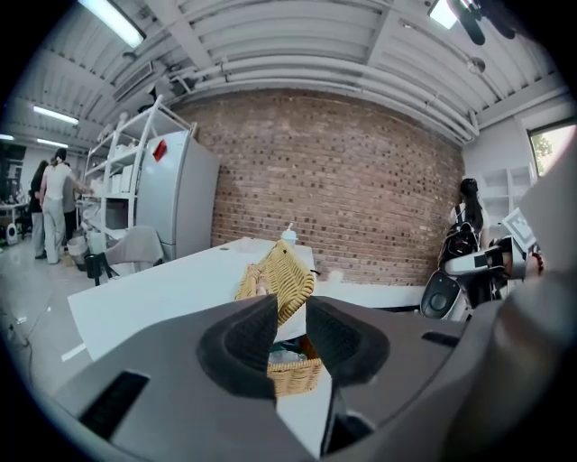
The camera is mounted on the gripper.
Operator: depth of the spot at (295,152)
Measure in meters. Roughly is fine. Just the number.
Robot: 1.3
Operator: 0.5 meters — is the spot at (404,138) closer than that to the camera?
Robot: no
Operator: Kindly provide the distance between the spot at (208,207) and the spot at (395,290). Measure in meters. Roughly is fine. Just the number.
Robot: 2.3
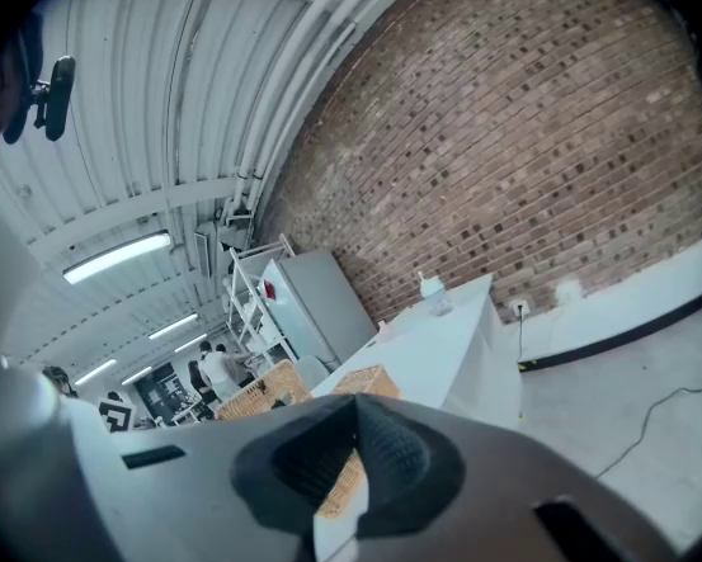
Operator: depth of the spot at (179,291)
Measure in meters. Roughly is fine. Just the number.
Robot: 3.1
Operator: 0.91 meters — is the box near (368,381) closer than that to the camera?
Robot: yes
Operator: Kindly provide the distance between the box near (368,381) and the spot at (267,196). Measure in meters. Roughly is fine. Just the number.
Robot: 2.4
